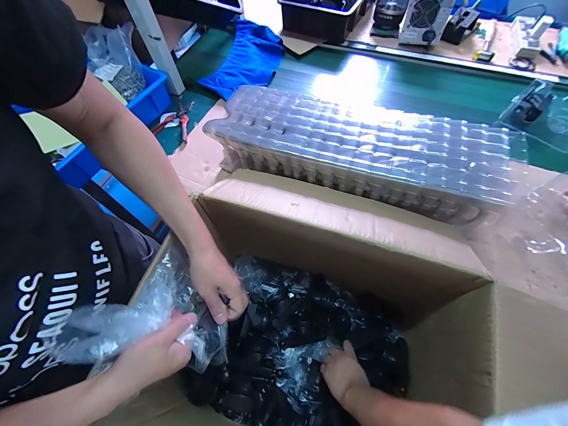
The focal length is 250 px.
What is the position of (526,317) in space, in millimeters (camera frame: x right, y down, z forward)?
(301, 130, 311)

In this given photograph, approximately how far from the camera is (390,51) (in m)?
0.81

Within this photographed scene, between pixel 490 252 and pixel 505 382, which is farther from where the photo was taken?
pixel 490 252

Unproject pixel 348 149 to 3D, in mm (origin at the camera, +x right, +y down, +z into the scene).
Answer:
(123, -120, 478)

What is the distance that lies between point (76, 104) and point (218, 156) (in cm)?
38.7

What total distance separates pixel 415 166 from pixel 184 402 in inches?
23.96

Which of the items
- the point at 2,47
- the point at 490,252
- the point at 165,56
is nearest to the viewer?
the point at 2,47

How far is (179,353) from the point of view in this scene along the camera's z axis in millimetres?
315

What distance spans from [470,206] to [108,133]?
55.5cm

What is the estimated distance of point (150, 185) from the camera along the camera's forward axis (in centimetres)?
34.4

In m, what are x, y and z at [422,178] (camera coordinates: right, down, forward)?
(0.239, -0.059, 0.433)

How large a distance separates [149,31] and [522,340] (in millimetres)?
883

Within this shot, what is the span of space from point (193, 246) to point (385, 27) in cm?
94.0

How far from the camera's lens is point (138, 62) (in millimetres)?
671

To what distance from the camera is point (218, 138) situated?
52.9 centimetres

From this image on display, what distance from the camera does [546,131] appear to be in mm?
606

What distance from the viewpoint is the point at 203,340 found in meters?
0.34

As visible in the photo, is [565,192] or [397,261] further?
[565,192]

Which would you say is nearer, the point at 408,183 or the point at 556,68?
the point at 408,183

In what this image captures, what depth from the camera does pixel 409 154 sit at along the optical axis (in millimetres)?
453

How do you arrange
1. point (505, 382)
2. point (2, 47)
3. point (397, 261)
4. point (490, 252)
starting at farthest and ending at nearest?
point (490, 252) → point (397, 261) → point (505, 382) → point (2, 47)

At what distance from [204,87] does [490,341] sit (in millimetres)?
863

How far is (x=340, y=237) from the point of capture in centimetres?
39.6
